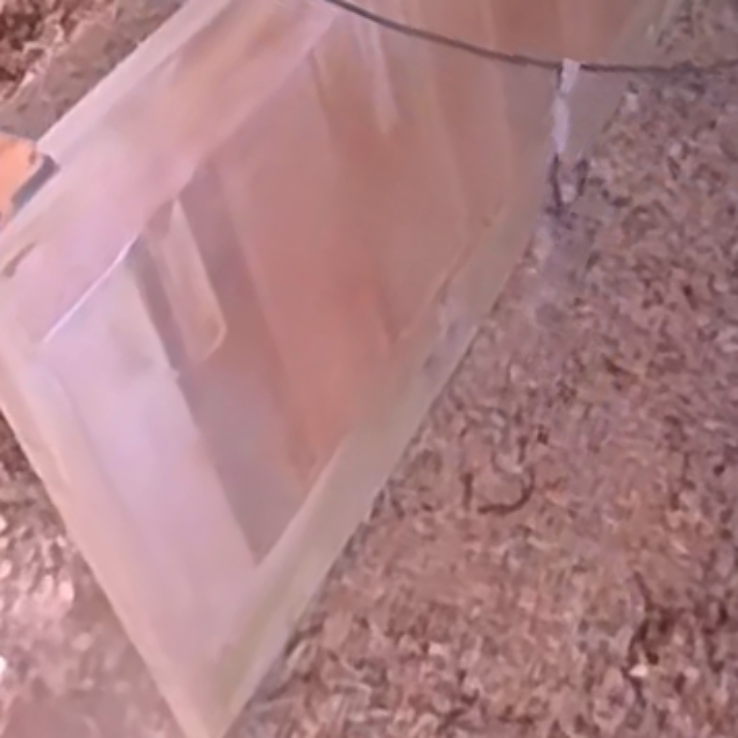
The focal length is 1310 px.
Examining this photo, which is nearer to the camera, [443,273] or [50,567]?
[50,567]

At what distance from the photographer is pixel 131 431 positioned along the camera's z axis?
4.189 feet

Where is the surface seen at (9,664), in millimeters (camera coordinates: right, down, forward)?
(-409, 334, 1515)

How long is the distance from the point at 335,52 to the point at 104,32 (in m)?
0.285

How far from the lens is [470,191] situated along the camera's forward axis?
1.846 meters

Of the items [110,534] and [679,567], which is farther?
[679,567]

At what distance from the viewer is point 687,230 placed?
212.5cm

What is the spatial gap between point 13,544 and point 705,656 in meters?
0.843

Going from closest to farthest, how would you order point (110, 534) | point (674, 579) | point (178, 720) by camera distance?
point (110, 534) → point (178, 720) → point (674, 579)

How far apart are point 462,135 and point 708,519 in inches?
23.86

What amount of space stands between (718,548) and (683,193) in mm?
686

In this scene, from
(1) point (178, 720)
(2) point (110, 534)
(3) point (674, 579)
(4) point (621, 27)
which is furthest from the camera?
(4) point (621, 27)

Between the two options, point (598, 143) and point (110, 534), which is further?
point (598, 143)

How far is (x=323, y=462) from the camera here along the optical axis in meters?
1.602

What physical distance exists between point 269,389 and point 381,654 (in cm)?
35.4

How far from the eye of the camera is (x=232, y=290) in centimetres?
138.0

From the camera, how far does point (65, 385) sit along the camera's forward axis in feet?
3.835

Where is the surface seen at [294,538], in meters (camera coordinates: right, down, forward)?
(-0.089, 0.199, 1.581)

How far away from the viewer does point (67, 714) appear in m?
1.487

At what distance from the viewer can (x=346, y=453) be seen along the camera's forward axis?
1.648m

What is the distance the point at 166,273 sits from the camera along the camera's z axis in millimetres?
1276

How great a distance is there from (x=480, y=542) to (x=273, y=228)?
556mm

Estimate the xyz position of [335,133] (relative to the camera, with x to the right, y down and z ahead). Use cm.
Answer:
(-3.8, -27.1, 148.5)
